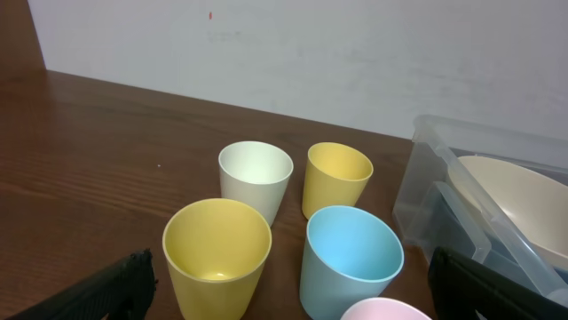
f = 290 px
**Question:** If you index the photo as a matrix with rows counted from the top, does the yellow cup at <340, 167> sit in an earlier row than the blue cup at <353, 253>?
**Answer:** yes

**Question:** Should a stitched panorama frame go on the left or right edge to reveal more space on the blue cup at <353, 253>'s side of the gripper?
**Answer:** right

